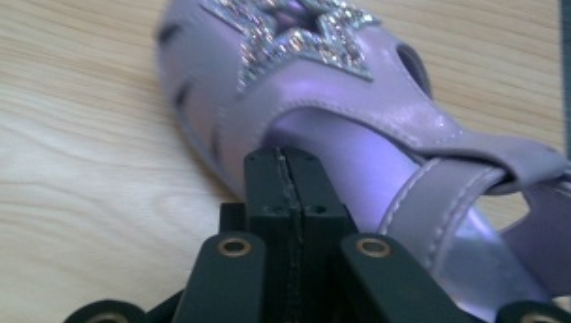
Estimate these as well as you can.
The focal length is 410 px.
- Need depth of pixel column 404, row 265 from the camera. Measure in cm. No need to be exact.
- It's 7 cm away.
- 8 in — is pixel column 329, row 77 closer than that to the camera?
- Yes
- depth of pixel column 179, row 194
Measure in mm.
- I'd say 135 mm.
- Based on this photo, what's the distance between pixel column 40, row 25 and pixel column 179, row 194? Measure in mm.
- ~93 mm
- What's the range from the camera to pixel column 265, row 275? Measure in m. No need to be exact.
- Looks like 0.06 m.
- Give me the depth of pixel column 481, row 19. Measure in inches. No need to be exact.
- 7 in or so.
